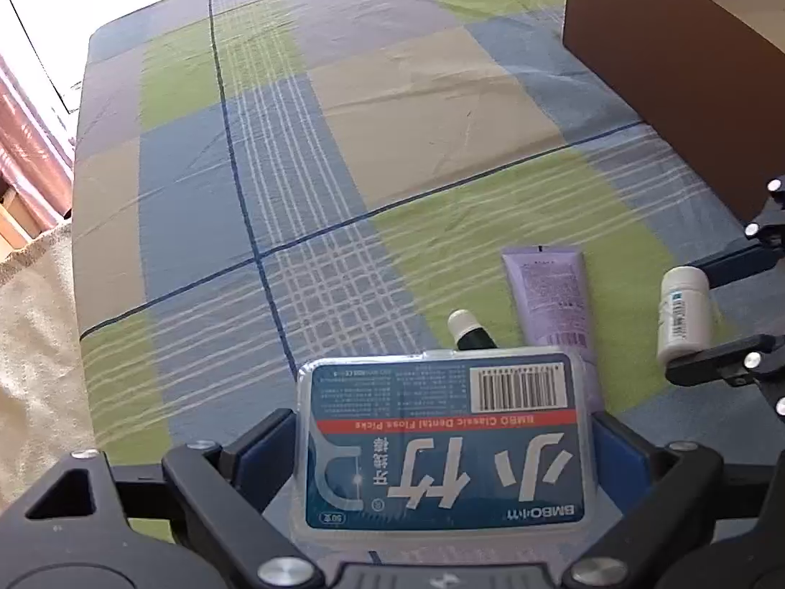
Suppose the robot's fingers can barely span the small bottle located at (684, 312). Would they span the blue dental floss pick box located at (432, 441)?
no
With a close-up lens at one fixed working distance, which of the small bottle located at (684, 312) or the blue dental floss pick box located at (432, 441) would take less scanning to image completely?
the small bottle
